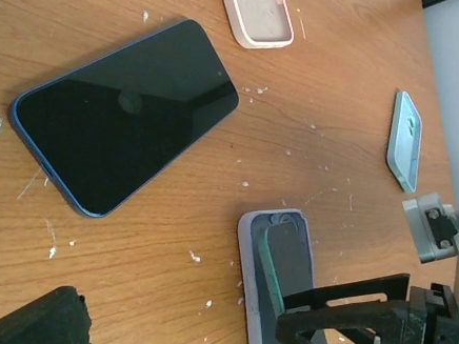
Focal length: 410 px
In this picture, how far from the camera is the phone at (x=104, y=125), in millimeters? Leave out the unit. 220
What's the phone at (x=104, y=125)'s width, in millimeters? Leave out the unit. 70
